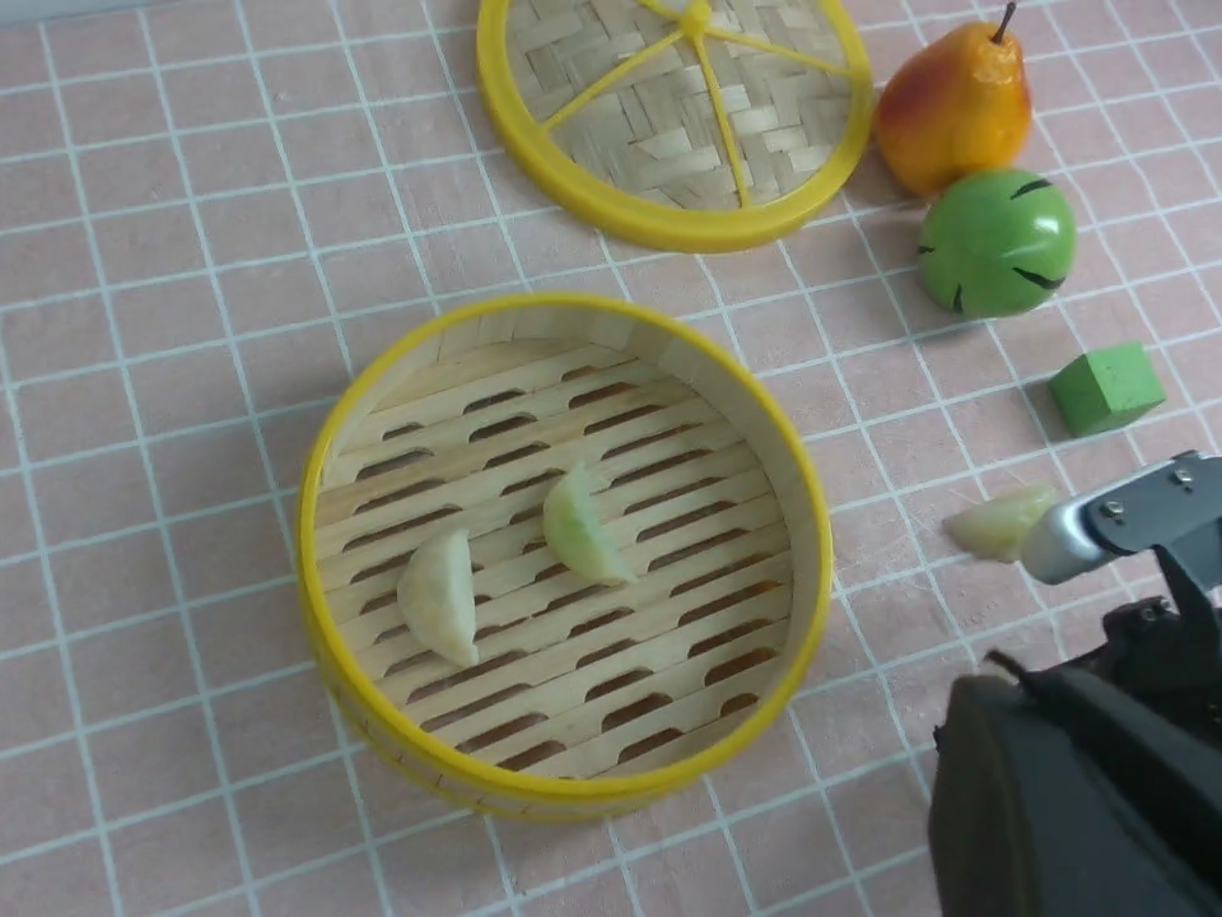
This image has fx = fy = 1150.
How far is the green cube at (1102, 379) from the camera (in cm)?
61.0
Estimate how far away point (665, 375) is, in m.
0.534
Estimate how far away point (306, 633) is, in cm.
49.7
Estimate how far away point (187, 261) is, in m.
0.553
